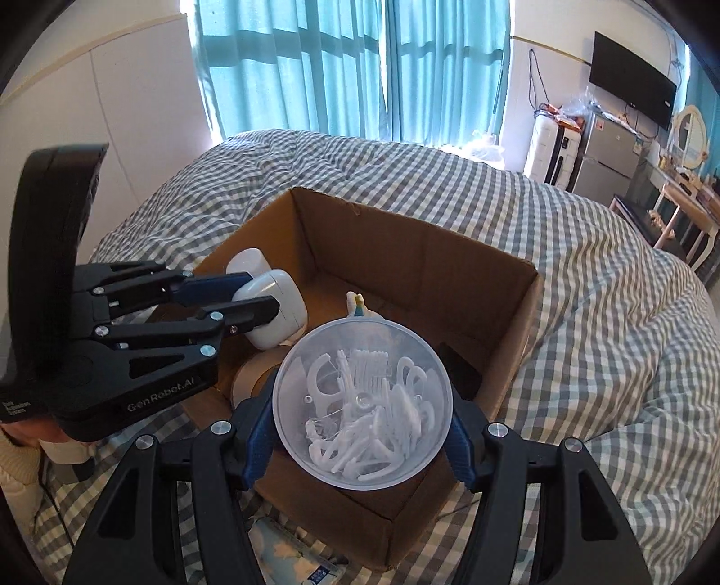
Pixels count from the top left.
is the camera less than 17 centimetres away from the surface at (219,428)
1) Yes 2) No
1
Depth-wise, how much farther is the surface at (159,120) than the surface at (463,403)?
1) 82.4 centimetres 2) 42.0 centimetres 3) 161.9 centimetres
2
Depth to the surface at (522,182), please.
1) 82.7 centimetres 2) 39.7 centimetres
2
For the log: distance between the surface at (219,428) and the surface at (391,214)?
1) 4.7 centimetres 2) 9.0 centimetres 3) 2.5 centimetres 4) 17.2 centimetres
4
Give the depth of the surface at (222,437) relative to the camera.
1) 9.3 centimetres 2) 6.6 centimetres
2
Judge whether the surface at (336,193) lies more than 20 centimetres away from the camera.
1) No 2) Yes
2
what depth is the surface at (391,214) at
1) 33.8 centimetres 2) 19.3 centimetres 3) 11.0 centimetres
2
If you measured straight from the surface at (336,193) to the surface at (463,403) with a ruler, what would you get?
1) 39.4 centimetres 2) 25.8 centimetres
1
